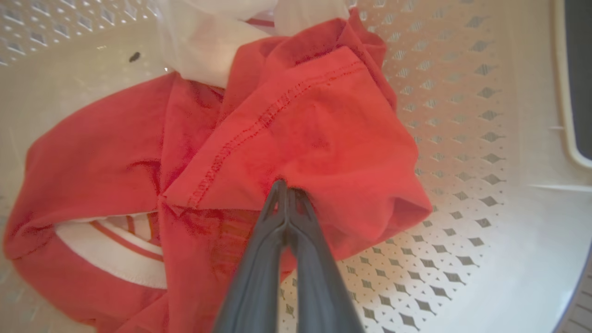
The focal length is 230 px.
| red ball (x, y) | red ball not found |
